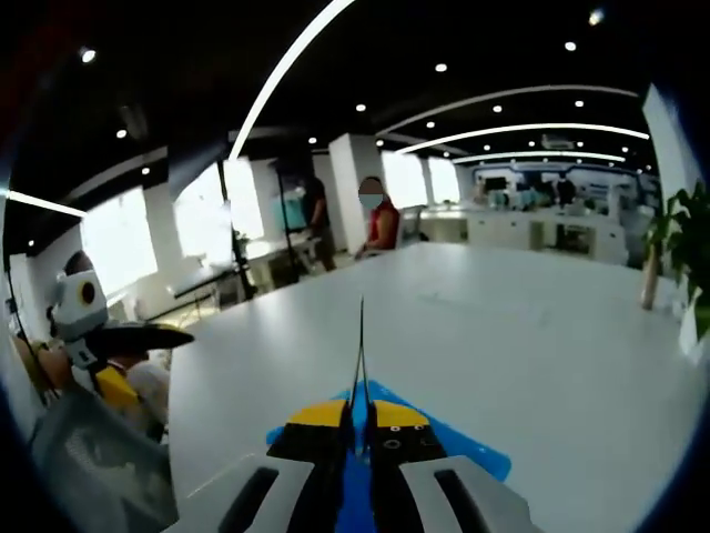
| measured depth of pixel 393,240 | 181 cm |
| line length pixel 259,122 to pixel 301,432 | 400 cm |
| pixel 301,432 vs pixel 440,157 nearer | pixel 301,432 |
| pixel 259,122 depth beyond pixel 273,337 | 230 cm |
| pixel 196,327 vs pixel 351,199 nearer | pixel 196,327 |
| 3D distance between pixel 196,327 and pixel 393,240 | 152 cm |
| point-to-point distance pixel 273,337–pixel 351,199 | 378 cm |
